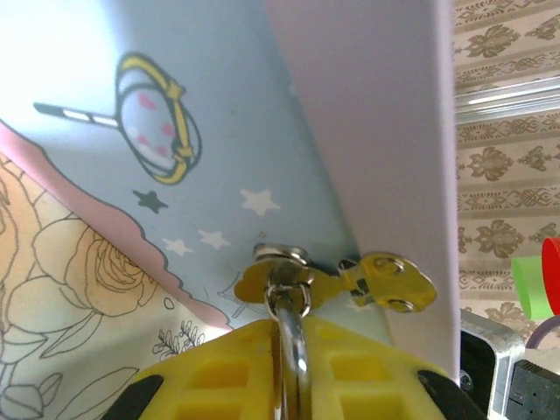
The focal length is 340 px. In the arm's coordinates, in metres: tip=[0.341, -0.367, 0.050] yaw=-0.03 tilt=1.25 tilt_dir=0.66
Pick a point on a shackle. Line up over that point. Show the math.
Shackle: at (288, 308)
Spot straight below the gripper: (199, 329)
Error right in the image ≈ -0.019 m (measured parallel to the ground, though from here the point appears right of the landing spot)
Error up in the image ≈ 0.009 m
Image right, in the arm's axes = (cos(yaw), sin(yaw)) = (cos(-0.03), sin(-0.03)) = (1.000, -0.030)
Image up, in the arm's axes = (-sin(yaw), cos(yaw)) = (0.030, 1.000)
Move = error right · image right + error up · image up = -0.019 · (1.000, -0.030) + 0.009 · (0.030, 1.000) = (-0.019, 0.010) m
Target = tip + move = (0.341, -0.367) + (-0.019, 0.010) = (0.322, -0.357) m
Length of the move = √((-0.019)² + 0.010²) = 0.021 m
Lined up to begin with (within 0.02 m)? 0.021 ≥ 0.02, so no
